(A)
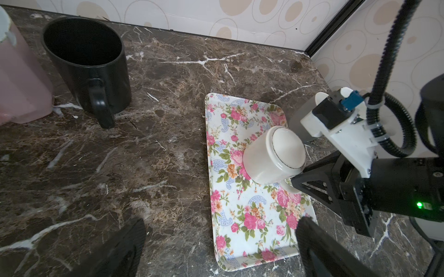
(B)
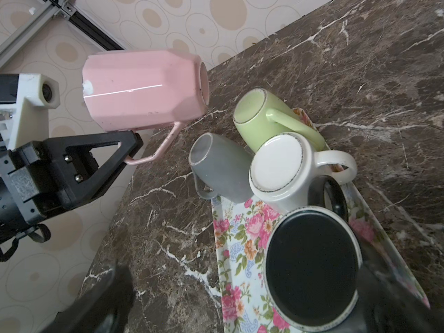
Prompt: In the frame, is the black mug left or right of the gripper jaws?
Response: Right

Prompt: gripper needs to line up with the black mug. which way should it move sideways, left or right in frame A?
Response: Left

